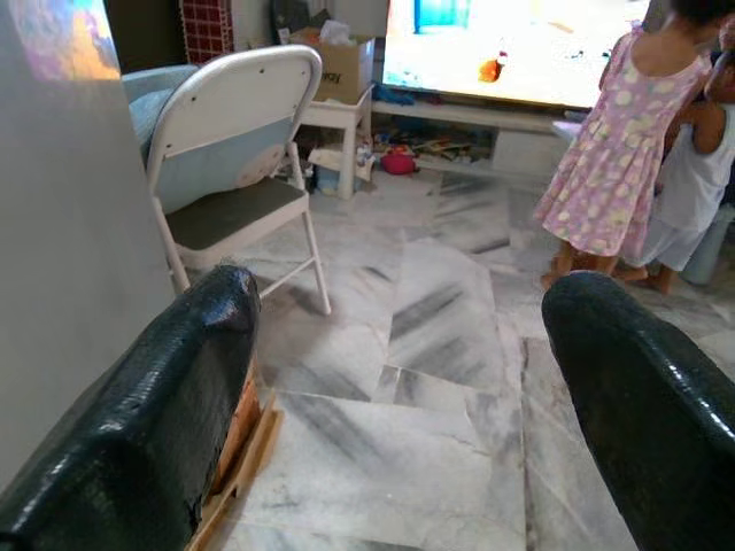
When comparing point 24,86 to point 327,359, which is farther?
point 327,359

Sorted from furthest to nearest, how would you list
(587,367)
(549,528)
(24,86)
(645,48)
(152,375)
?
(645,48)
(549,528)
(24,86)
(587,367)
(152,375)

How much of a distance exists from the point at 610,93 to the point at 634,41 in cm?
12.6

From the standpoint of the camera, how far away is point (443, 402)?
3.695ft

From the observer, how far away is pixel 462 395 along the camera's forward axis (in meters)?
1.15

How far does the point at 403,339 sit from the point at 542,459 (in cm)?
45.8

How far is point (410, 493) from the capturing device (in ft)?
3.06

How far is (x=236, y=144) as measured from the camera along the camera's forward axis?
0.95m

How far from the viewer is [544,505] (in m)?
0.93

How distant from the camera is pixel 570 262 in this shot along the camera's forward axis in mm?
1538

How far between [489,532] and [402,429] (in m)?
0.27

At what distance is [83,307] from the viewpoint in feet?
1.83

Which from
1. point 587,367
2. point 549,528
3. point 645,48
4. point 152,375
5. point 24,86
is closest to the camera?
point 152,375

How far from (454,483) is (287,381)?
1.477 feet

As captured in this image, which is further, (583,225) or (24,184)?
(583,225)

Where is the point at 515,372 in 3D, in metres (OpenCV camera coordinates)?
(0.388, 0.271, 1.229)

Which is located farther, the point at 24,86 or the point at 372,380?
the point at 372,380

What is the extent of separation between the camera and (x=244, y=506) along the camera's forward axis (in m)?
0.89

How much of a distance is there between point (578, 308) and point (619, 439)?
24mm

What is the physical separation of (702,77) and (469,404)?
3.161 ft

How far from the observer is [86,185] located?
1.809 ft

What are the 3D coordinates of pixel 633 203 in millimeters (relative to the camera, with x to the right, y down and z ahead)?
(705, -176, 1234)

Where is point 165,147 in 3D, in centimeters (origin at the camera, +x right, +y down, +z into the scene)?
(-34.2, -20.7, 78.8)
